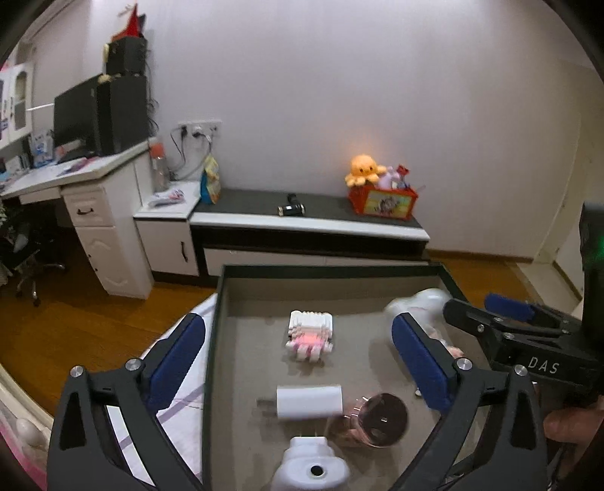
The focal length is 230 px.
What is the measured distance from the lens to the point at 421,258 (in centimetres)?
110.0

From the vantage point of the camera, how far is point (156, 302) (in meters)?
1.038

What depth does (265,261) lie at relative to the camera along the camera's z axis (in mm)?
1074

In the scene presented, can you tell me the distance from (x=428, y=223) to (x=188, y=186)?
1531mm

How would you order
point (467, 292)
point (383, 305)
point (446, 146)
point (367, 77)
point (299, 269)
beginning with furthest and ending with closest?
point (467, 292) > point (446, 146) > point (367, 77) > point (383, 305) > point (299, 269)

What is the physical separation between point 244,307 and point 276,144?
41.38 inches

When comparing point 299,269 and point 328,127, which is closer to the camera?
point 299,269

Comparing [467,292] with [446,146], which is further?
[467,292]

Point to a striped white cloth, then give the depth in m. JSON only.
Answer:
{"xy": [181, 412], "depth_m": 0.148}

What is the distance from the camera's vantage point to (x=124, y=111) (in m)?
0.692

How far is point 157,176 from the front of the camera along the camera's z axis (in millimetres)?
1021

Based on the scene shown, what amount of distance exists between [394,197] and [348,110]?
0.504 meters

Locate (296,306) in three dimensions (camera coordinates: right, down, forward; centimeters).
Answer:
(0.0, 6.5, 25.5)

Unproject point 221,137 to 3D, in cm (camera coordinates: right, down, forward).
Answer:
(-38.5, -57.5, 106.5)

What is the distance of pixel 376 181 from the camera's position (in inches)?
40.76

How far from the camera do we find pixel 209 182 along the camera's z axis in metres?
1.026

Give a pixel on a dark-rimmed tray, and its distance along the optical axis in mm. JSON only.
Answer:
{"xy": [213, 340], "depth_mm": 169}

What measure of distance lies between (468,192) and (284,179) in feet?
4.206

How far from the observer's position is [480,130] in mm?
1008
